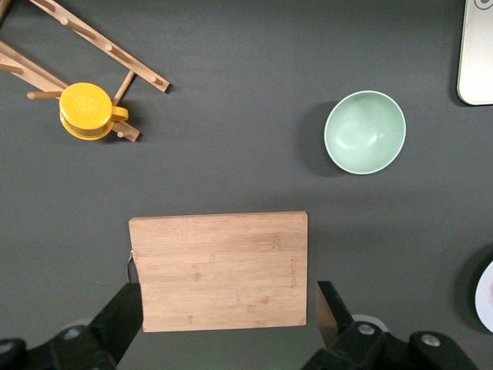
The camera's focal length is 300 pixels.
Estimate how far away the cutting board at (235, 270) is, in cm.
57.9
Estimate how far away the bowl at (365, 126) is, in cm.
50.1
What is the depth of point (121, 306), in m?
0.127
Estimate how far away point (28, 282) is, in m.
0.585
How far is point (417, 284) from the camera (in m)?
0.608
